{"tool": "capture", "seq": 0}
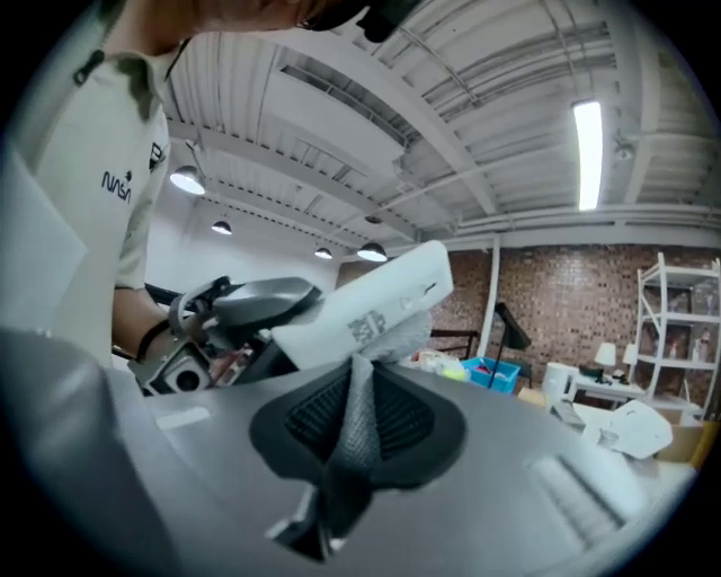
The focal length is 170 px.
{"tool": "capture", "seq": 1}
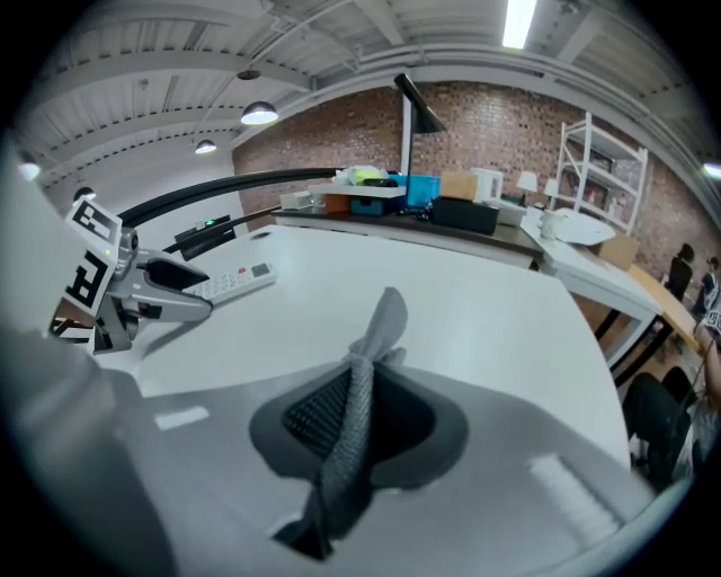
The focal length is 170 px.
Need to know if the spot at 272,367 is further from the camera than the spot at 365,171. nope
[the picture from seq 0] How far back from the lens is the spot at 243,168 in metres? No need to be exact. 2.4
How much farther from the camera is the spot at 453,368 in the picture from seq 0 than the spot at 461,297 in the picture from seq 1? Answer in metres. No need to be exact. 0.5
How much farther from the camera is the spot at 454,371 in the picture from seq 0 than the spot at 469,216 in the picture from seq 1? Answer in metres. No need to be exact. 0.2
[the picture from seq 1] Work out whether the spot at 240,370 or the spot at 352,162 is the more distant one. spot at 352,162
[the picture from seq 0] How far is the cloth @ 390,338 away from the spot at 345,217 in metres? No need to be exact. 4.3
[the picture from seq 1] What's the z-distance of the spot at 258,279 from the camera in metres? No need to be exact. 0.2
